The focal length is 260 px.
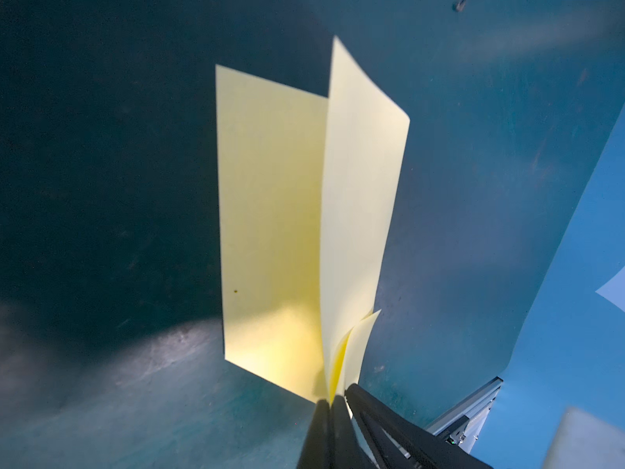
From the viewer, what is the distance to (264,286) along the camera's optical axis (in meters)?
0.116

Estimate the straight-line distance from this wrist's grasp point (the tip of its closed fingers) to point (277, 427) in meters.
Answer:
0.093

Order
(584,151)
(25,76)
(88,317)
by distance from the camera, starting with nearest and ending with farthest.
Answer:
1. (25,76)
2. (88,317)
3. (584,151)

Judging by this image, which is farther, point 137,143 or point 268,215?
point 268,215

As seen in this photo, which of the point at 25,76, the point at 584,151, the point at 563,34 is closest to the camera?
the point at 25,76

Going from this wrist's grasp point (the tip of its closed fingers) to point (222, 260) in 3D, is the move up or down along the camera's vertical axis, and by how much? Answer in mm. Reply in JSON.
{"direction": "up", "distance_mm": 45}

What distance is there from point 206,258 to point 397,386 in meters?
0.214

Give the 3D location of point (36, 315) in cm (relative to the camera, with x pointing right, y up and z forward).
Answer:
(-8.3, -2.3, 8.4)

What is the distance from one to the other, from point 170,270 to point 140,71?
6.0cm

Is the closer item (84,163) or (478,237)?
(84,163)

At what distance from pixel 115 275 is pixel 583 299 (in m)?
0.591

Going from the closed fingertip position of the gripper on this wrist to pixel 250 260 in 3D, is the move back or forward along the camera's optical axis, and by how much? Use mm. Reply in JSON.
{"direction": "forward", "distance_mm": 21}

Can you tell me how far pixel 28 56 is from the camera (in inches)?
2.77

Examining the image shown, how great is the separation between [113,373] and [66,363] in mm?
14

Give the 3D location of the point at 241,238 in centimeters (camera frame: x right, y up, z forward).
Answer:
(-2.8, -0.2, 10.9)

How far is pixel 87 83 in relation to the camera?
77 mm

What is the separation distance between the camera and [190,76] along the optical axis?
0.088m

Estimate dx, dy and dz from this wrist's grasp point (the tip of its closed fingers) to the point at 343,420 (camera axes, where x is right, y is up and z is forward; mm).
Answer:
(3, 3, -16)

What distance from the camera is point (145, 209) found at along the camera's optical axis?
92 millimetres

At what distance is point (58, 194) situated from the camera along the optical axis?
0.080 meters

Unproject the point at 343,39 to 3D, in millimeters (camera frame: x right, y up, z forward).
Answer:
(13, 74, 109)

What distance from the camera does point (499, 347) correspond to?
408mm

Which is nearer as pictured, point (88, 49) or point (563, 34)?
point (88, 49)

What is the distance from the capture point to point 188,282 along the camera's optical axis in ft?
0.348

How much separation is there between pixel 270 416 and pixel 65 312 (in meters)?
0.115

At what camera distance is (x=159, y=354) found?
107mm

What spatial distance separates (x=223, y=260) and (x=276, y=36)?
8.0cm
